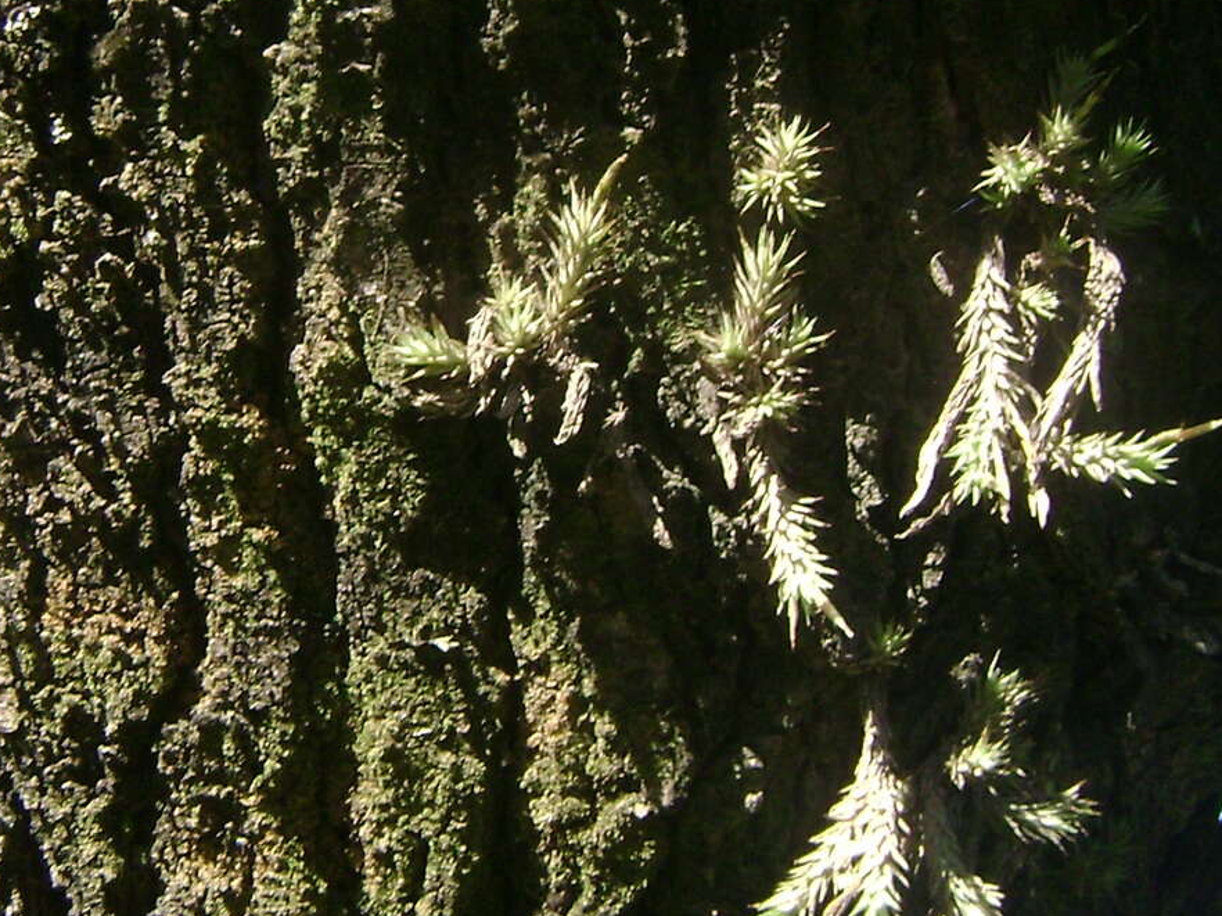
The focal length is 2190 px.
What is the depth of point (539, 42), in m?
0.66
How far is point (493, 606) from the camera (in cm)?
67.2
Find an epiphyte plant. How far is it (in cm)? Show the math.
Pixel: (772, 363)
Edges: (761, 119), (794, 636)
Span in the image = sqrt((794 - 761)^2 + (636 - 119)^2) = 518 px
Real span: about 15.9 cm
Distance = focal length * real span / span in the image = 2190 * 15.9 / 518 = 67.2 cm
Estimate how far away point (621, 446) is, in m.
0.67
